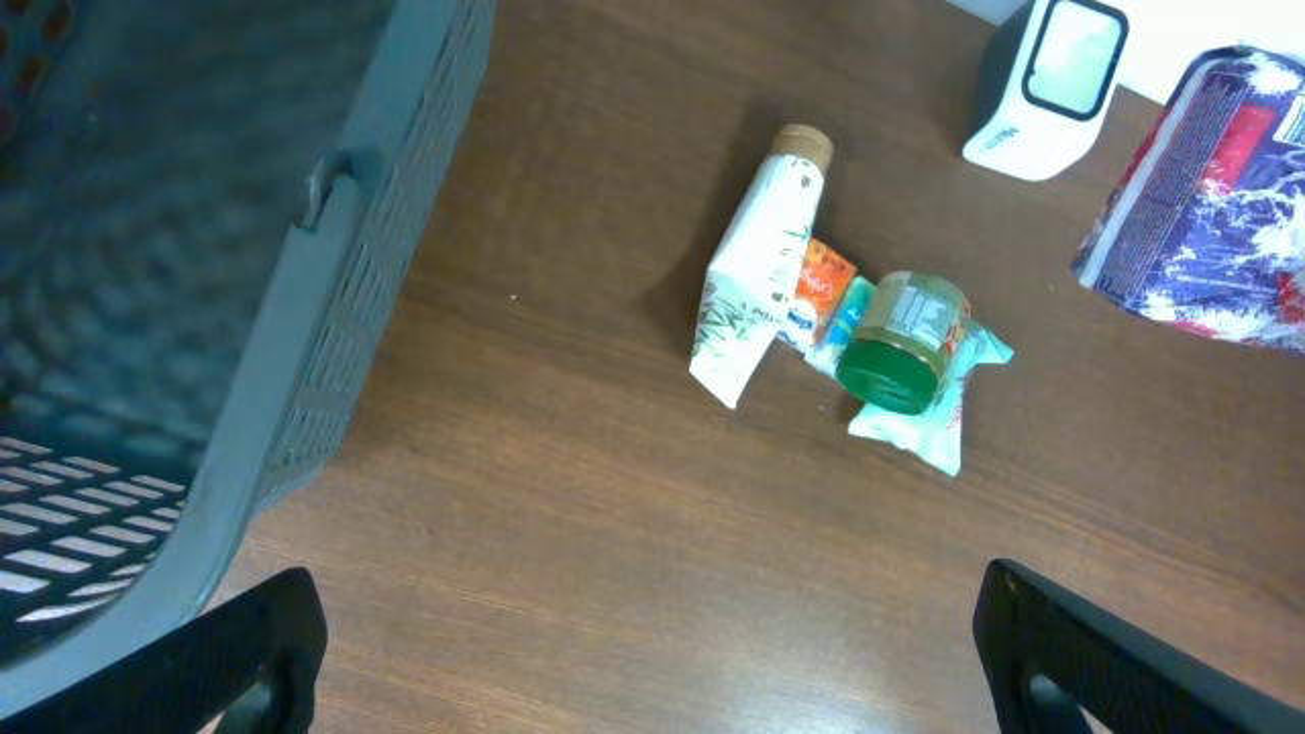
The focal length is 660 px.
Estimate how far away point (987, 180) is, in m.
0.570
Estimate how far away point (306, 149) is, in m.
0.429
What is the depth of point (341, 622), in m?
0.421
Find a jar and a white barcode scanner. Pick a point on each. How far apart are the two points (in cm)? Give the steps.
Jar: at (908, 337), depth ≈ 43.4 cm
White barcode scanner: at (1053, 51), depth ≈ 50.7 cm
Gap in the image plane ≈ 26.6 cm
Depth gap = 50.7 − 43.4 = 7.3 cm
Distance = √(gap in the image plane² + depth gap²) = √(26.6² + 7.3²) = 27.6 cm
